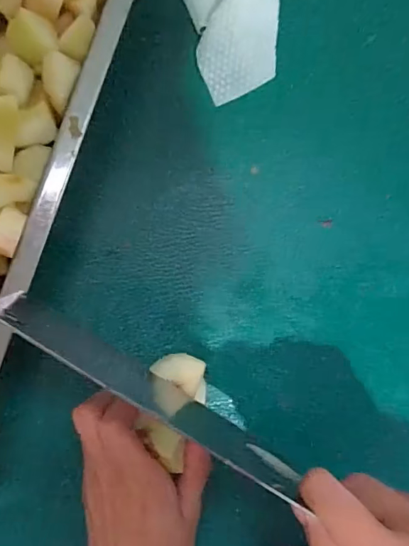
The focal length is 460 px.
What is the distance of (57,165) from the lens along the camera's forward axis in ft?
0.812

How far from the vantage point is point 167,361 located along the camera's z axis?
0.274 metres

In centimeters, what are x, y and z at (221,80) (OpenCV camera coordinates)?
(0.9, -12.2, 30.4)

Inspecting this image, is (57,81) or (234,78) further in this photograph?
(234,78)

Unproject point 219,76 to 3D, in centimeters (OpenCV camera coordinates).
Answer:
(0.8, -12.4, 30.3)

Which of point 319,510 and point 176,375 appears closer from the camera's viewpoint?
point 319,510

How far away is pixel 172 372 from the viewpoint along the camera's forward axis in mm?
269

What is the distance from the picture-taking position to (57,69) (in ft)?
0.816

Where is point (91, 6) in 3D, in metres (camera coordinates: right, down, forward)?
(-0.062, -0.143, 0.254)

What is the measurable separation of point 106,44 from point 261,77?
0.342 feet

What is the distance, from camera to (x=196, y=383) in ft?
0.879

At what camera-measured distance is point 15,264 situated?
241 millimetres

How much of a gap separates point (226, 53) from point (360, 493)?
0.257 metres

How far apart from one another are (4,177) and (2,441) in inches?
7.16

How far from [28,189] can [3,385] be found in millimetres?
145

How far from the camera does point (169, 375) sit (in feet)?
0.881

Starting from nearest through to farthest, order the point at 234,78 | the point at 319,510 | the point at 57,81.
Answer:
the point at 319,510 < the point at 57,81 < the point at 234,78

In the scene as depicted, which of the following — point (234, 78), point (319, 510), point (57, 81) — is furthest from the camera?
point (234, 78)

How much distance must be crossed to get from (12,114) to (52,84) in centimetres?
2.7

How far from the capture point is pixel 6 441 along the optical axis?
0.303 meters

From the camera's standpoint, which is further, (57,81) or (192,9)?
(192,9)

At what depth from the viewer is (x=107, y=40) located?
252 mm

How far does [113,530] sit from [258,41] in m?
0.302
